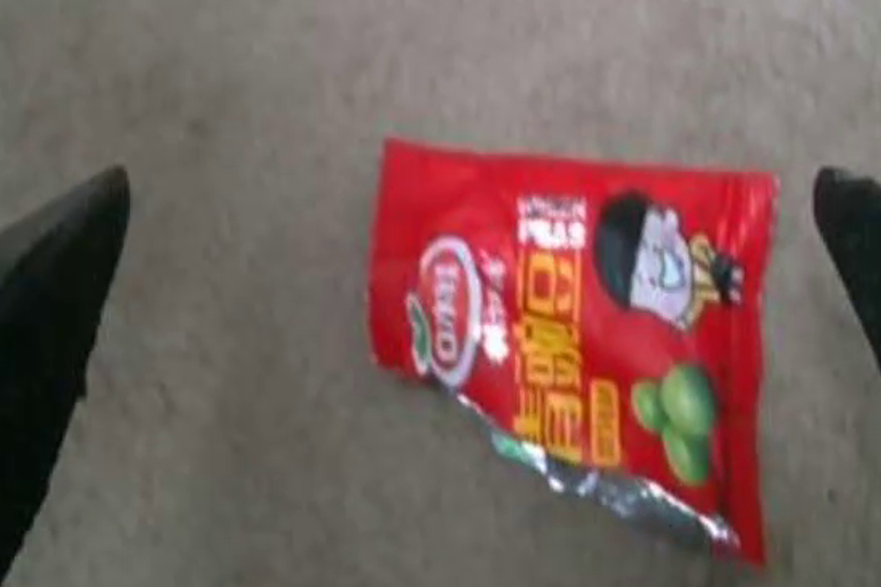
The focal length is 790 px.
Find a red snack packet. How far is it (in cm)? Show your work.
Location: (578, 299)
Edge pixels: (370, 334), (760, 368)
Span in pixels = √((760 − 370)² + (368 − 334)²) = 391 px
Real span ≈ 6.8 cm
Distance = focal length × real span / span in pixels = 790 × 6.8 / 391 = 13.7 cm
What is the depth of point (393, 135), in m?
0.161
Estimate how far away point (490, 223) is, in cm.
14.3
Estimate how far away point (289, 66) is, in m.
0.166
